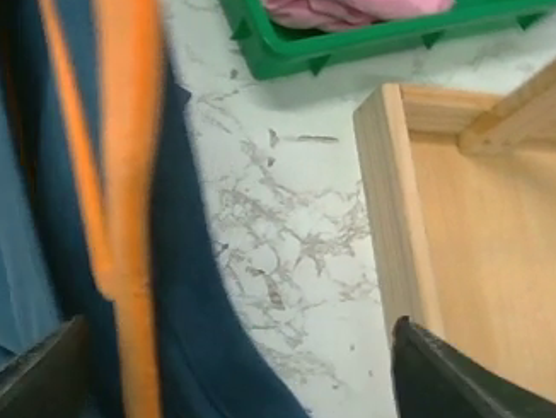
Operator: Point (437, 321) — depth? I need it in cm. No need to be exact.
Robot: roughly 47cm
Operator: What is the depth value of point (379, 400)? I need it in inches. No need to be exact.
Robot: roughly 19in
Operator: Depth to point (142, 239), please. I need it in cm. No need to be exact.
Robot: roughly 14cm
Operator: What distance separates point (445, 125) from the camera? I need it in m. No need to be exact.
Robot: roughly 0.58m
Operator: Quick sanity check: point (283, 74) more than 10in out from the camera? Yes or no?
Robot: yes
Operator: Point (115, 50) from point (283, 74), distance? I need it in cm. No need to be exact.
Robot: roughly 44cm
